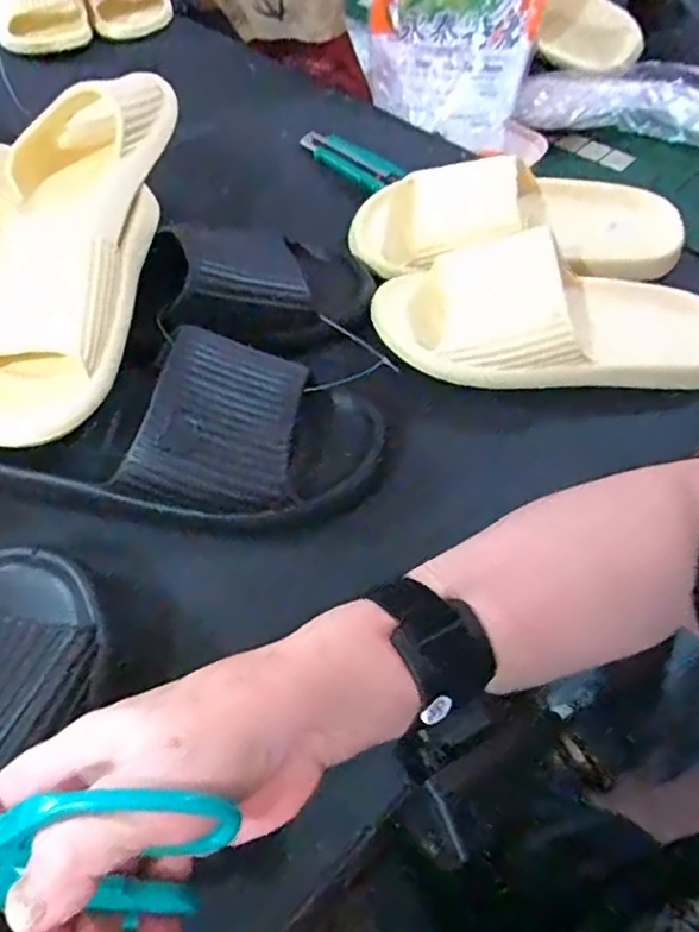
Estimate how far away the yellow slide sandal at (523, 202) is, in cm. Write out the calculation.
Opposite edges: (350, 223), (684, 225)
Physical size ≈ 26.0 cm
Size in pixels = √((684 − 350)² + (225 − 223)²) = 334 px
Focal length ≈ 690 px
Distance from the camera = focal length × physical size / size in pixels = 690 × 26.0 / 334 = 53.7 cm
